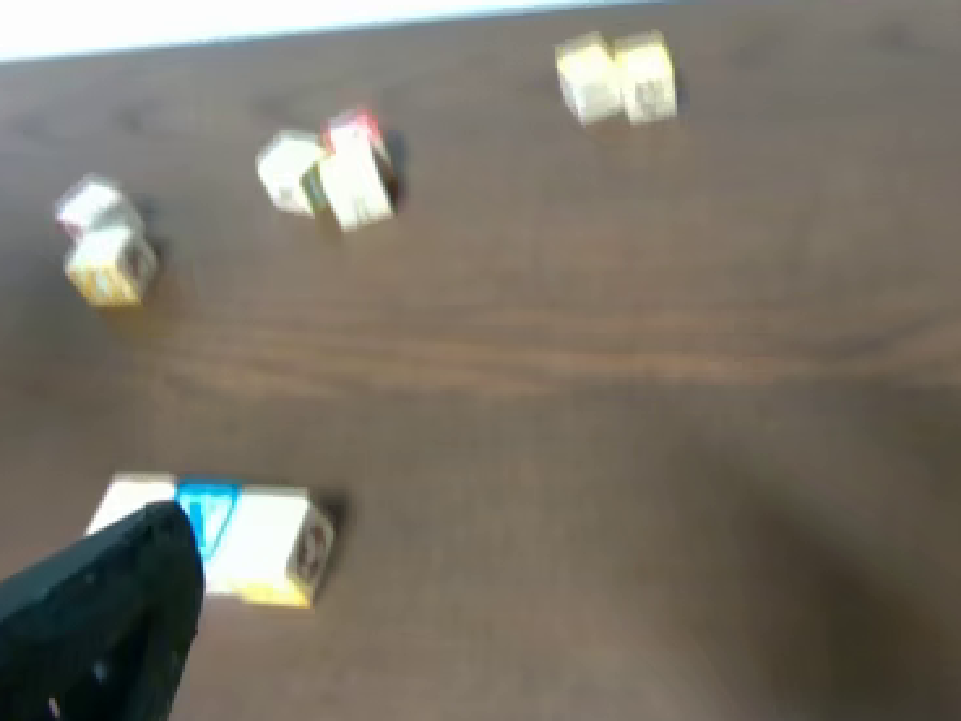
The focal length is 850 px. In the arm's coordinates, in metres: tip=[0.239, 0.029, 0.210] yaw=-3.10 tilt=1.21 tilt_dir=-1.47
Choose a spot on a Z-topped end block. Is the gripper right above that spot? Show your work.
Z-topped end block: at (261, 527)
Spot straight below the gripper: below the picture
Gap right in the picture ≈ -0.162 m
Gap up in the picture ≈ 0.109 m
Picture right, in the arm's axes = (cos(yaw), sin(yaw)) = (cos(-3.10), sin(-3.10)) = (-0.999, -0.042)
Picture up, in the arm's axes = (-sin(yaw), cos(yaw)) = (0.042, -0.999)
Move = gap right × picture right + gap up × picture up = -0.162 × (-0.999, -0.042) + 0.109 × (0.042, -0.999) = (0.166, -0.102) m
Target = tip + move = (0.239, 0.029) + (0.166, -0.102) = (0.405, -0.073) m
Distance to move = √(0.166² + (-0.102)²) = 0.195 m
Lined up (within 0.02 m)? 0.195 ≥ 0.02, so no
